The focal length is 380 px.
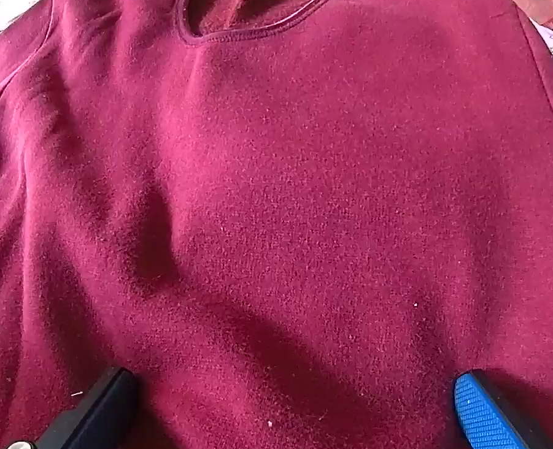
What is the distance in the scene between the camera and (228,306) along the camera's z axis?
10.7 cm

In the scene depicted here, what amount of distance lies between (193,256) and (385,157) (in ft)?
0.242

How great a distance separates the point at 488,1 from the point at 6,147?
279mm

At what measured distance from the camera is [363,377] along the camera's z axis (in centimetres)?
9.4

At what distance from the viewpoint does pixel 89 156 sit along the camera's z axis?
0.160 m

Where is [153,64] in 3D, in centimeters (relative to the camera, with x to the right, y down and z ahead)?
(-7.1, -9.4, 19.6)

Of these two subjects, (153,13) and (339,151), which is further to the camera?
(153,13)

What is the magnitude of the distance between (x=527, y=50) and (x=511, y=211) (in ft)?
0.283

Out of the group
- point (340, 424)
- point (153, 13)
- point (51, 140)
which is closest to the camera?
point (340, 424)

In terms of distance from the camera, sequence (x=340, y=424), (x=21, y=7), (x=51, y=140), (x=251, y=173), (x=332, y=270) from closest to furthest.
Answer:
(x=340, y=424), (x=332, y=270), (x=251, y=173), (x=51, y=140), (x=21, y=7)

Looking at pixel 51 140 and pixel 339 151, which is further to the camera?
pixel 51 140

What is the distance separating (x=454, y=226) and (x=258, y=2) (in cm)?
17.3

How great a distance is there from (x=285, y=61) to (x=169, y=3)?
0.379 feet

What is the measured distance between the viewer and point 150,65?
0.643 ft

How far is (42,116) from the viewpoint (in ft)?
0.568

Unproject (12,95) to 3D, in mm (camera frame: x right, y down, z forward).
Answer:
(-169, -87, 188)

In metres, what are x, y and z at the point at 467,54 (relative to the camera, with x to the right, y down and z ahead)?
(0.084, -0.079, 0.143)

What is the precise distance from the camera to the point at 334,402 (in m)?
0.088

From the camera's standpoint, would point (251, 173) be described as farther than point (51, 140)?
No

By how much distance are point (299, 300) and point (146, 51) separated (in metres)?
0.179

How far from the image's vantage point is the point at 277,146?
0.137 m

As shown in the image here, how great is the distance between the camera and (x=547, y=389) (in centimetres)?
8.5

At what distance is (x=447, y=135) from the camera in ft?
0.421
